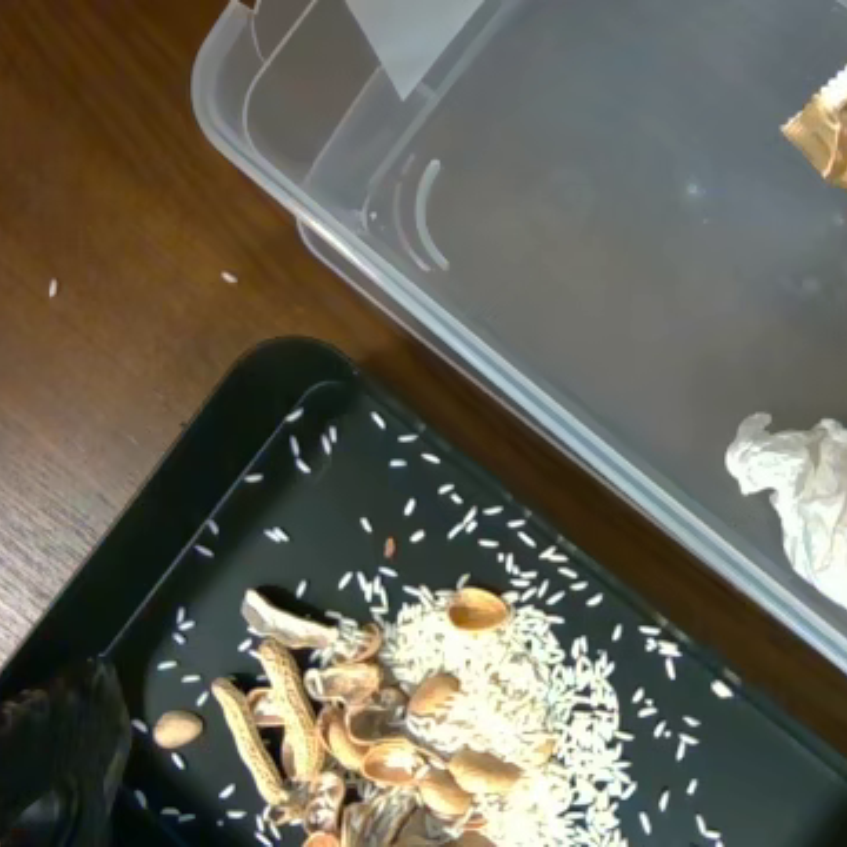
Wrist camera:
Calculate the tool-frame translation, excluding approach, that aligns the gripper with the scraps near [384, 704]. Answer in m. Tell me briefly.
The gripper should go 0.040 m left and 0.129 m down.
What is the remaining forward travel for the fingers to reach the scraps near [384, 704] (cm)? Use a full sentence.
The approach depth from the fingertips to the scraps near [384, 704] is about 12.2 cm.
